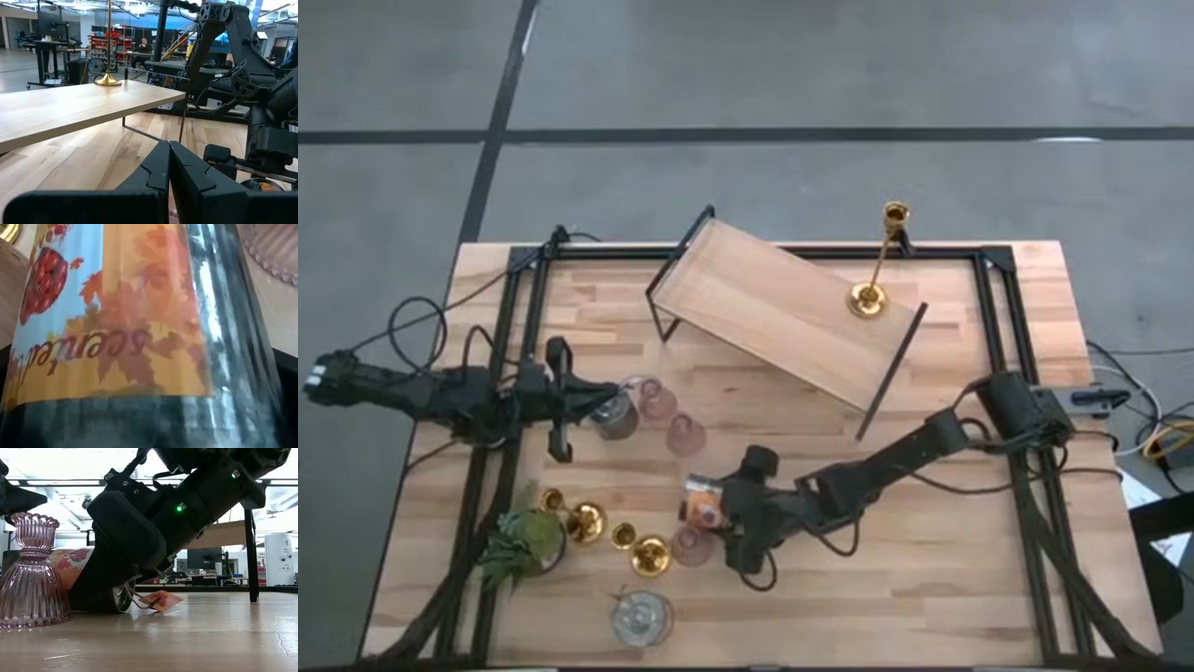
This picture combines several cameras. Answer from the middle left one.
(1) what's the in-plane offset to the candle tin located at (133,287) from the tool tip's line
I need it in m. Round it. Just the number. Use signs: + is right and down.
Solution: (+0.00, -0.04)
